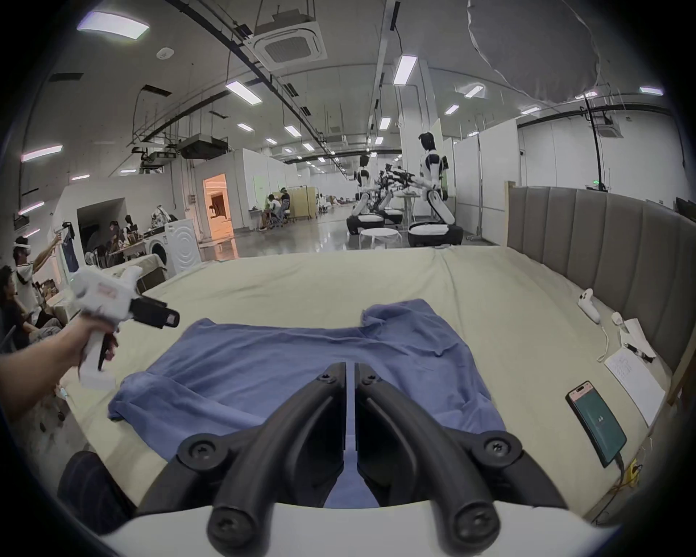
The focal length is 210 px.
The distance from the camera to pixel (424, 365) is 1.0 ft.
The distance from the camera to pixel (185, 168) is 17.5 ft.
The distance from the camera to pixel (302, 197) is 24.0 ft.
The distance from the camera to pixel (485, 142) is 7.3 ft.
